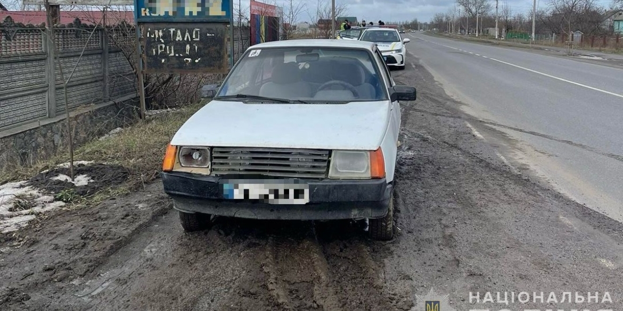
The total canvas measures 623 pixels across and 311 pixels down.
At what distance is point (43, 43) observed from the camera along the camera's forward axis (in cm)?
796

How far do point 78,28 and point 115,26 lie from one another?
111 cm

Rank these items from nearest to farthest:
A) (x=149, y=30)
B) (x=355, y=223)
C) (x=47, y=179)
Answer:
(x=355, y=223) → (x=47, y=179) → (x=149, y=30)

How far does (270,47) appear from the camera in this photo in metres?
5.77

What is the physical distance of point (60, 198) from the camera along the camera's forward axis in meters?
5.41

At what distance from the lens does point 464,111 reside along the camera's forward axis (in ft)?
36.2

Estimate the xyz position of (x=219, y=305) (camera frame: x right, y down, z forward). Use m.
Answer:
(-0.57, 0.93, 3.37)

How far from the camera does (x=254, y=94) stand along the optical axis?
5301 mm

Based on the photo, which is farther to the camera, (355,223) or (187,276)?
(355,223)

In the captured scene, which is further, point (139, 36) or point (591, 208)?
point (139, 36)

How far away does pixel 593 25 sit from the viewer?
2288 inches

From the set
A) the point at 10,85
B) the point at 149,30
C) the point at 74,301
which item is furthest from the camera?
the point at 149,30

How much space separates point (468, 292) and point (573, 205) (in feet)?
7.60

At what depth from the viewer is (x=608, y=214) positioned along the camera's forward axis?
502 cm

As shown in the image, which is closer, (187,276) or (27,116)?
(187,276)

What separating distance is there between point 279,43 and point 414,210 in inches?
89.7

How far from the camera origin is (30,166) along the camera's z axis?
21.6 feet

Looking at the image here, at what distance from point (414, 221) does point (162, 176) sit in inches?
86.4

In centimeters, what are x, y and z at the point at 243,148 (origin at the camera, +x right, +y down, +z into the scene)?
(-49, -5, 391)

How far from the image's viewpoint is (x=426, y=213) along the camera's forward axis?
506cm

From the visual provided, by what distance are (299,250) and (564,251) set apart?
2.02 meters

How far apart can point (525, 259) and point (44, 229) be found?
390 centimetres

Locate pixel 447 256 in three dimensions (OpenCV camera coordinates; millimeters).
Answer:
(1020, 761, 4113)
